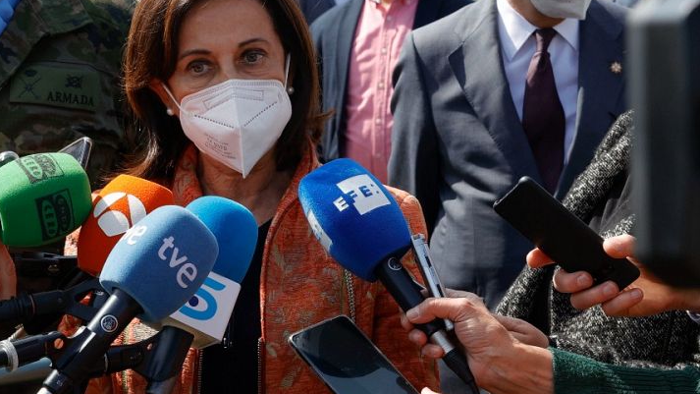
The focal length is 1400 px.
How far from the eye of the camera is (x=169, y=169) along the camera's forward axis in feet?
10.4

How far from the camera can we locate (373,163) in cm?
547

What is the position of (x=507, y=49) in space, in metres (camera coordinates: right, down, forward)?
(0.51, -0.48, 4.61)

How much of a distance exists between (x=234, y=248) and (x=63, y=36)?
1.11 meters

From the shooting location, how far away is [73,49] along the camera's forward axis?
337cm

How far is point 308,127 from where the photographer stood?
317 cm

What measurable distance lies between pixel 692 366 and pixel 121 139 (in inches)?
56.8

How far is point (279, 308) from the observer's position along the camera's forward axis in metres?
2.84

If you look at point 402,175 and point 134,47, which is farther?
point 402,175

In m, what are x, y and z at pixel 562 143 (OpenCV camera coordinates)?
(0.66, -0.17, 4.40)

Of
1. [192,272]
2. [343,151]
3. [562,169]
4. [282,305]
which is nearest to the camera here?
[192,272]

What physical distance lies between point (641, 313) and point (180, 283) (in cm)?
96

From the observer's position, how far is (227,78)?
303 cm

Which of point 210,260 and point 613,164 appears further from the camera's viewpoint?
point 613,164

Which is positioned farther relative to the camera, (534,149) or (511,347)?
(534,149)

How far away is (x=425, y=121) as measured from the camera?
451cm

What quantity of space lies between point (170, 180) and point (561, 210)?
975mm

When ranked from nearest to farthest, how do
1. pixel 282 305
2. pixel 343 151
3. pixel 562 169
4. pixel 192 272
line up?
pixel 192 272
pixel 282 305
pixel 562 169
pixel 343 151

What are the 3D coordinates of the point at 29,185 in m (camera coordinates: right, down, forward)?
(-0.54, -0.02, 2.36)

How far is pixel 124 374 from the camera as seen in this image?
2818 mm

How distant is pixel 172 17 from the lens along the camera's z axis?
3067 millimetres

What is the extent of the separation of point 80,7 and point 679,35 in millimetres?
2434

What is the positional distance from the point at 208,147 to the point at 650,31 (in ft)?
6.31
